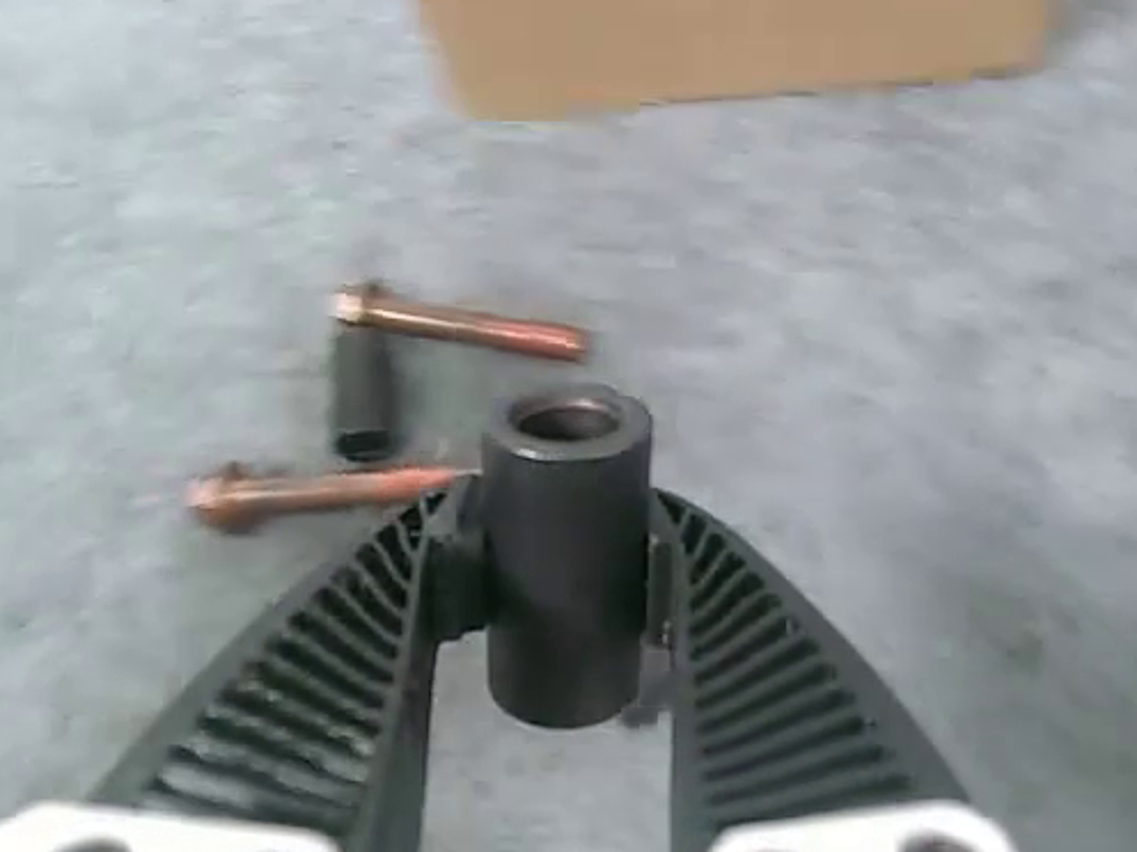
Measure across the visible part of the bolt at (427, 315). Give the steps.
Physical span ≈ 7.5 cm
Edges: (335, 299), (586, 344)
Span in the image = √((586 - 335)² + (344 - 299)²) = 255 px
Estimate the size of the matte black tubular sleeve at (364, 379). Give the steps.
Physical span ≈ 3.8 cm
Edges: (364, 328), (364, 461)
Span in the image = 461 - 328 = 133 px
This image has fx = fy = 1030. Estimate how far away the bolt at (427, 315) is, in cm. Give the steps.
Depth = focal length · physical span / span in the image = 1030 · 7.5 / 255 = 30.3 cm
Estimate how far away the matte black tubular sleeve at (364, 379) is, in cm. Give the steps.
Depth = focal length · physical span / span in the image = 1030 · 3.8 / 133 = 29.4 cm
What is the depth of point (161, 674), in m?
0.262
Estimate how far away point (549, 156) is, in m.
0.339
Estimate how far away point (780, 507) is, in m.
0.256
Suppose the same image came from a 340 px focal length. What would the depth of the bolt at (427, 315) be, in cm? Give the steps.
Depth = focal length · physical span / span in the image = 340 · 7.5 / 255 = 10.0 cm
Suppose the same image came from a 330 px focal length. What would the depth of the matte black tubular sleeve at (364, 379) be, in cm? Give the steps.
Depth = focal length · physical span / span in the image = 330 · 3.8 / 133 = 9.4 cm
